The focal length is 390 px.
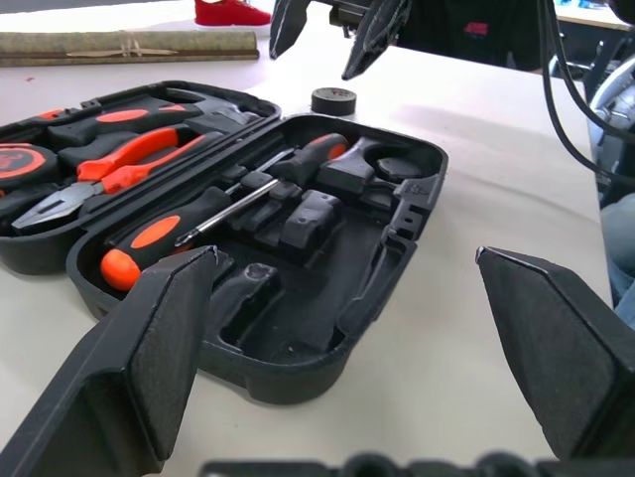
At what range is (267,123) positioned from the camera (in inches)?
12.53

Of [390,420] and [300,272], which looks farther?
[300,272]

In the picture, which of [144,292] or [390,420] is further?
[390,420]

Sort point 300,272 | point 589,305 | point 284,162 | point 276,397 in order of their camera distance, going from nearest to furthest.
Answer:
point 589,305
point 276,397
point 300,272
point 284,162

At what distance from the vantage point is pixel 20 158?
242mm

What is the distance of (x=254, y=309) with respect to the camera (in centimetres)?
17.4

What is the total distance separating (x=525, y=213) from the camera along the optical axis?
0.282 m

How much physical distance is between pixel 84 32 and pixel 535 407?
2.122 ft

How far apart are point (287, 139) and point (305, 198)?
10.0 cm

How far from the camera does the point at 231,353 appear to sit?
13.6 cm

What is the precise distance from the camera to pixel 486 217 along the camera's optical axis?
0.893 ft

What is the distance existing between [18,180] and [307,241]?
17.1cm

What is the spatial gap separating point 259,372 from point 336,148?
0.665ft

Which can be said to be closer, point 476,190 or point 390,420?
point 390,420

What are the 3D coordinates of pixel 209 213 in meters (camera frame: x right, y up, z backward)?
(-0.060, 0.015, -0.220)

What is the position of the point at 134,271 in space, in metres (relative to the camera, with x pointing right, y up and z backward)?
(-0.083, -0.014, -0.176)

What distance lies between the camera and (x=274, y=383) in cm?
13.7

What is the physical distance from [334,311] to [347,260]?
0.135 feet

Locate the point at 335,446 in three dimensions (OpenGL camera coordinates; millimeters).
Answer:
(6, -73, -137)

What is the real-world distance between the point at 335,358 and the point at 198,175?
15.4 cm

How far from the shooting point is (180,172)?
24.2cm

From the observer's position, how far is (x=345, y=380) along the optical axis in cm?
15.8

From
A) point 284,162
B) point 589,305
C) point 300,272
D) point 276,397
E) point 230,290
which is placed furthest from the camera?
point 284,162
